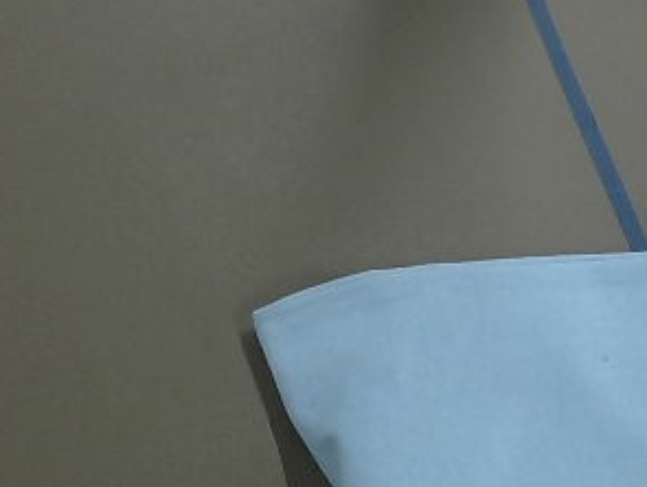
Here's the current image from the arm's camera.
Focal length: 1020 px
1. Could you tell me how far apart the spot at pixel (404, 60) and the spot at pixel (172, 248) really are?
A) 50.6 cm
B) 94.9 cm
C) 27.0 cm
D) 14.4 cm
D
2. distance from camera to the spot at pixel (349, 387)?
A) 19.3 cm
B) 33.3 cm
B
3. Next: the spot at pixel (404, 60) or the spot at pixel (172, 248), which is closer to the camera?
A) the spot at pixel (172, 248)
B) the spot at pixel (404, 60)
A
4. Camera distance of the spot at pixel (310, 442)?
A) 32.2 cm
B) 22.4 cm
A
